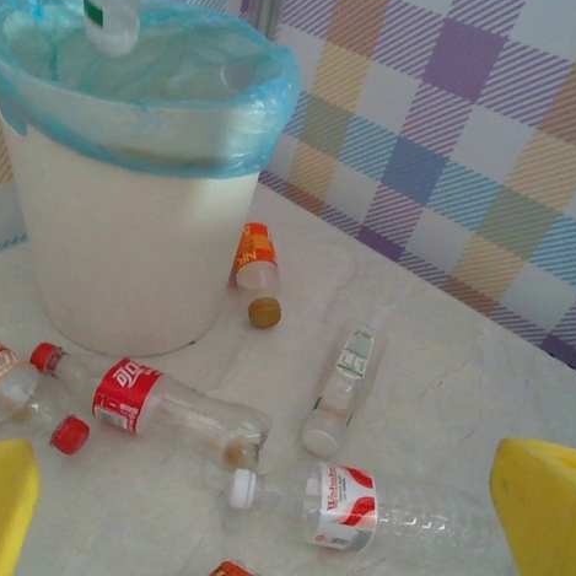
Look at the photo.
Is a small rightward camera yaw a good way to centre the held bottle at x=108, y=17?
no
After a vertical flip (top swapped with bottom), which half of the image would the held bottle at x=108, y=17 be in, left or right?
left
